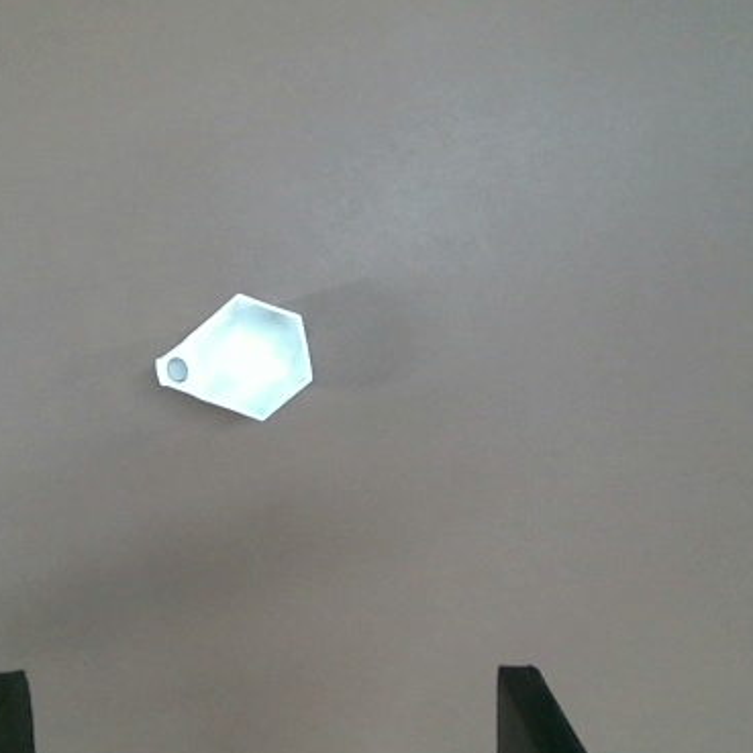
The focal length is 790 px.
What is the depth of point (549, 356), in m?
0.629
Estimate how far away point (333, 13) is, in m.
0.600
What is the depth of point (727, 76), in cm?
59.9
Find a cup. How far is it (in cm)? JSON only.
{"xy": [241, 360], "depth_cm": 62.8}
